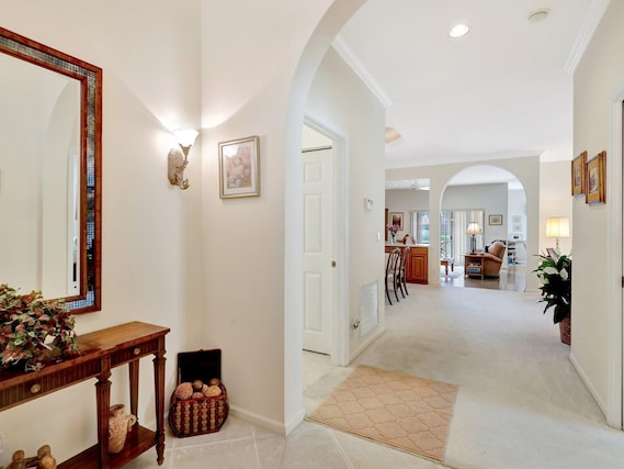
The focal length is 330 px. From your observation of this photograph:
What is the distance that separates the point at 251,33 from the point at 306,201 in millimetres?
1586

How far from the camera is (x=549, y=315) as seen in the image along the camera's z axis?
192 inches

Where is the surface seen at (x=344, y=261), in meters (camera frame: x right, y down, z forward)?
(0.29, 0.25, 3.00)

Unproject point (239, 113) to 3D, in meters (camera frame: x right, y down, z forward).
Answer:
(-0.48, -0.79, 2.13)

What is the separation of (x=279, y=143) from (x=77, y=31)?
115 centimetres

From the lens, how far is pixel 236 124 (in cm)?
214

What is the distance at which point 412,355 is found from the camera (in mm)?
3355

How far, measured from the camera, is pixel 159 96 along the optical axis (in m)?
2.00

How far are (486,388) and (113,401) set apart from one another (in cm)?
266

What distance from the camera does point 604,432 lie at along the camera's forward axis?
210 cm

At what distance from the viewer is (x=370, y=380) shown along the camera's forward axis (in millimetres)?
2779

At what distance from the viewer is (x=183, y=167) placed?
6.74ft

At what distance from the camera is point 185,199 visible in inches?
85.4

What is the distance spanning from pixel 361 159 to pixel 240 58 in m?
1.65

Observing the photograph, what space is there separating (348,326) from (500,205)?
10376mm

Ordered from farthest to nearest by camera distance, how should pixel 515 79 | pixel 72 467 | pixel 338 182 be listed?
pixel 515 79, pixel 338 182, pixel 72 467

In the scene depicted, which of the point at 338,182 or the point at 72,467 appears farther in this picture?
the point at 338,182

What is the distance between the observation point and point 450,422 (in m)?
2.18

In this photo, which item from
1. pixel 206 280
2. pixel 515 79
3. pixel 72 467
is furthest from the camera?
pixel 515 79

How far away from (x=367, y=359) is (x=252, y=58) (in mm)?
2762

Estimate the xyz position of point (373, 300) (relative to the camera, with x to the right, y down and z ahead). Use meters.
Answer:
(0.68, 0.73, 3.68)

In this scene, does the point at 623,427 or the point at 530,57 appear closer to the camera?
the point at 623,427
